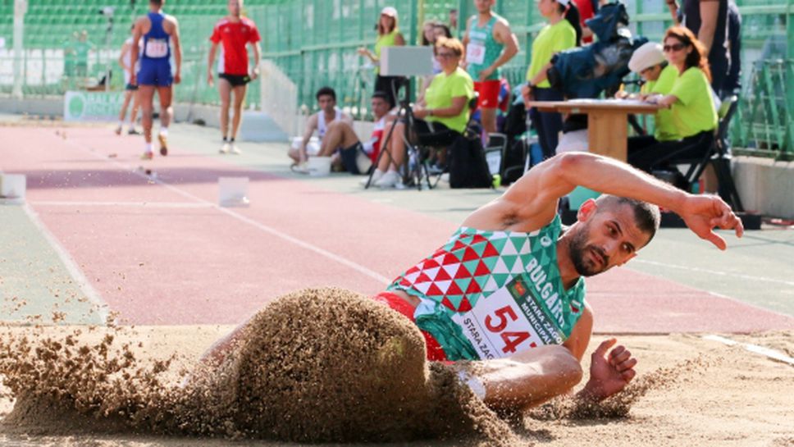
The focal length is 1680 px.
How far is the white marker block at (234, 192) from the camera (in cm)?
1553.9
